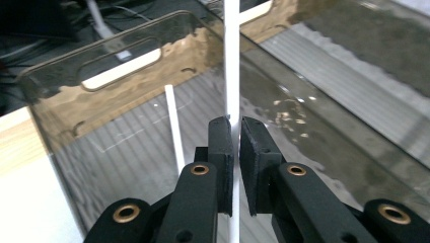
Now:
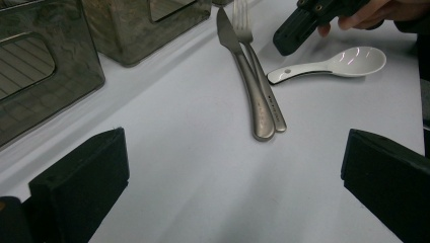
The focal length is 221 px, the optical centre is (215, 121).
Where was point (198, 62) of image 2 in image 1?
out of view
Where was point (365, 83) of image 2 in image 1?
out of view
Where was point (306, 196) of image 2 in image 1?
out of view
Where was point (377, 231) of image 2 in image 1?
out of view
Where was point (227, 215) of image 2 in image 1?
out of view
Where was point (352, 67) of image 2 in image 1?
out of view
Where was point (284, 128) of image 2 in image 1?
out of view
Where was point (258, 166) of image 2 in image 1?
out of view
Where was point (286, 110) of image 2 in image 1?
out of view
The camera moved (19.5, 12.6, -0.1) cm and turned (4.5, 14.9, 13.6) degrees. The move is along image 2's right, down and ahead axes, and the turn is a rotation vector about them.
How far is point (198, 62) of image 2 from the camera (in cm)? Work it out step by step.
In image 1: out of view, so can't triangulate
Estimated depth ≈ 23.2 cm
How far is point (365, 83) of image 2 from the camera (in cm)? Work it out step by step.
In image 1: out of view, so can't triangulate
Estimated depth ≈ 23.9 cm
